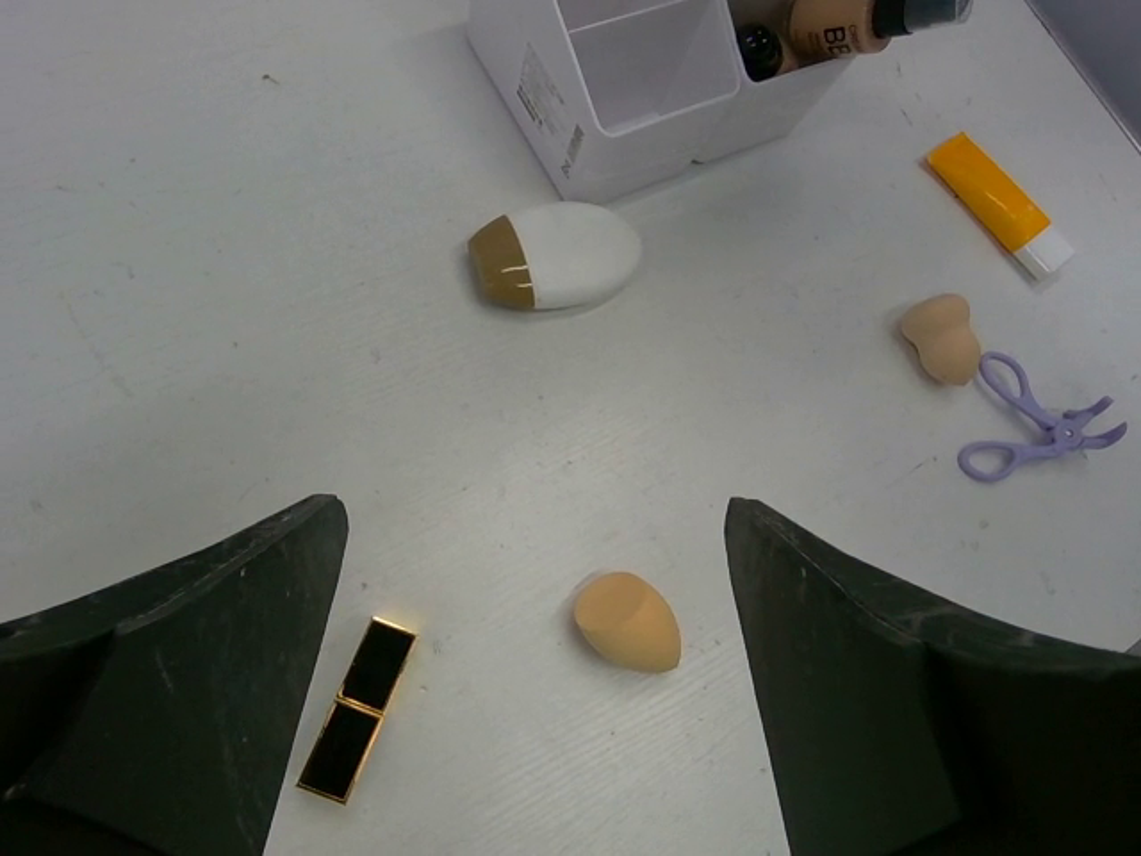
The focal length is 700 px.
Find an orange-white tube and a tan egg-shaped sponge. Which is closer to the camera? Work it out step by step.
Orange-white tube: pixel (988, 191), depth ≈ 47.6 cm
Tan egg-shaped sponge: pixel (628, 623), depth ≈ 31.8 cm
Depths: 31.8 < 47.6
Closer to the camera: tan egg-shaped sponge
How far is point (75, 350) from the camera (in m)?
0.335
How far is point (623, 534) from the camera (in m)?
0.369
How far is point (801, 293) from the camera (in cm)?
43.8
